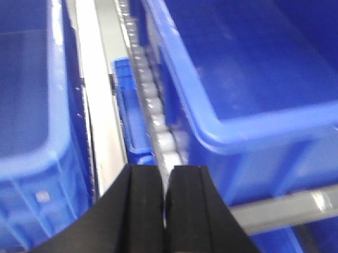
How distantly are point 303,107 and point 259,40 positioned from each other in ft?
0.565

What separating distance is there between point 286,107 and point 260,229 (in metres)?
0.197

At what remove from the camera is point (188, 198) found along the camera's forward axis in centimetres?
10.1

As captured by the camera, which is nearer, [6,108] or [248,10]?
[6,108]

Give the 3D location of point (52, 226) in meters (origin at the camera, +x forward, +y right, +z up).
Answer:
(0.301, -0.111, -0.095)

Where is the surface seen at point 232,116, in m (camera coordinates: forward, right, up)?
(0.478, 0.094, 0.015)

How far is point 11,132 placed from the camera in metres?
0.435

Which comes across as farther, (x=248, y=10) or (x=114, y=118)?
(x=248, y=10)

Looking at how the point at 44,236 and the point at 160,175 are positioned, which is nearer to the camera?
the point at 160,175

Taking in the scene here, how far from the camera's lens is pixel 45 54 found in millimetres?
542

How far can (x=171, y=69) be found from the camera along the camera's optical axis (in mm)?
294

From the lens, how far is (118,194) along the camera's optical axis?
99 millimetres

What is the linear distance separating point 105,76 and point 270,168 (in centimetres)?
29.4

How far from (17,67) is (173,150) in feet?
0.982

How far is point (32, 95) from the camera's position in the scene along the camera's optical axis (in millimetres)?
481

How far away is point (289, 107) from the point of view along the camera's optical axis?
1.610ft

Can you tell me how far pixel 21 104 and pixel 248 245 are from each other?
461 mm

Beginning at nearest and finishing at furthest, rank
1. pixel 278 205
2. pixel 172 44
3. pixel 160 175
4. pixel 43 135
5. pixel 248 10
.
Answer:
1. pixel 160 175
2. pixel 172 44
3. pixel 278 205
4. pixel 43 135
5. pixel 248 10

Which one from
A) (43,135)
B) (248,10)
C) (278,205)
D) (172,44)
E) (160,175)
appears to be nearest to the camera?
(160,175)

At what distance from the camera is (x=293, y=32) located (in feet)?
2.002

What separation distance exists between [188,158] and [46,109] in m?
0.235

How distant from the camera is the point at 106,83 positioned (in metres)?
0.485

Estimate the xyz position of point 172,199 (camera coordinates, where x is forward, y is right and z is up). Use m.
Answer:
(0.100, 0.001, -0.023)
